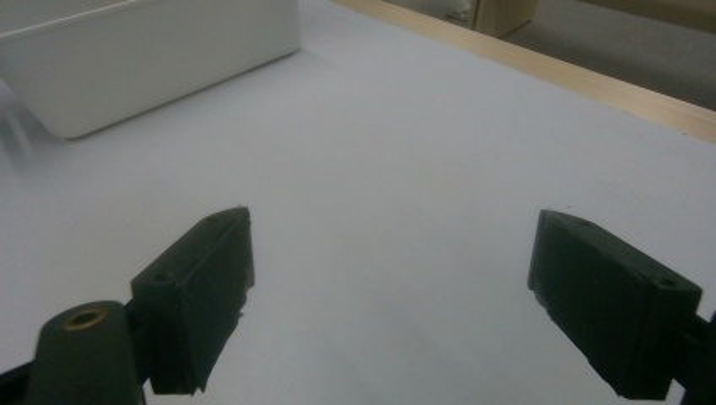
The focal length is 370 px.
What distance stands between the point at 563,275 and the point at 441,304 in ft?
0.425

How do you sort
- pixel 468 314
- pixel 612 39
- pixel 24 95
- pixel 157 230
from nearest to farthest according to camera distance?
1. pixel 468 314
2. pixel 157 230
3. pixel 24 95
4. pixel 612 39

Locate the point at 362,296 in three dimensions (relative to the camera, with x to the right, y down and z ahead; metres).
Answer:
(0.003, 0.055, 0.213)

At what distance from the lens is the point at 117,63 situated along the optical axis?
305 millimetres

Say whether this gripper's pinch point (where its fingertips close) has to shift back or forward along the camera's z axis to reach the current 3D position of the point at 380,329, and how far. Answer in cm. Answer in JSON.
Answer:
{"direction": "forward", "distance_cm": 8.6}

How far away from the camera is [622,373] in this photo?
0.227 feet

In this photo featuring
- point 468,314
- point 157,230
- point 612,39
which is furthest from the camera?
point 612,39

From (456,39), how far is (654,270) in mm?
467

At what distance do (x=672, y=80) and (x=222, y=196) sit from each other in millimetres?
1980

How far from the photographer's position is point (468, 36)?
1.556ft

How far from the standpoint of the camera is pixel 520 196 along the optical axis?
0.839 feet

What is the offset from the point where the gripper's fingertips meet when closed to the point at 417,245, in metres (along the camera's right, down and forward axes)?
(0.030, 0.021, 0.122)

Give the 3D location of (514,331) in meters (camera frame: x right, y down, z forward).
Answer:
(0.083, 0.069, 0.193)

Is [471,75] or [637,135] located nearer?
[637,135]

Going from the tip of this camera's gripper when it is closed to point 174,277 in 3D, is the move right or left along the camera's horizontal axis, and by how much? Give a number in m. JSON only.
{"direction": "left", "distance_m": 0.041}

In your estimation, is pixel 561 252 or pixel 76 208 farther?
pixel 76 208

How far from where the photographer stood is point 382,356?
18.9 cm

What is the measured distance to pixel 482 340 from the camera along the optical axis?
0.191 metres

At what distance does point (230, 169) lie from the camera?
0.291m

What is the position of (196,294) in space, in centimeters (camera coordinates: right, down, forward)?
(-3.0, 1.7, 6.9)

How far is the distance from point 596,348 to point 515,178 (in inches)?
8.26

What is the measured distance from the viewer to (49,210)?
0.883 feet

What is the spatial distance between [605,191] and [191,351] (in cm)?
27.7

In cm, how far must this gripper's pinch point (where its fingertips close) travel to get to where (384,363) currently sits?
10.6

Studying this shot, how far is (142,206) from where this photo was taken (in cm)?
26.8

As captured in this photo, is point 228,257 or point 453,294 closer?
point 228,257

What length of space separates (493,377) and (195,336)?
0.159 meters
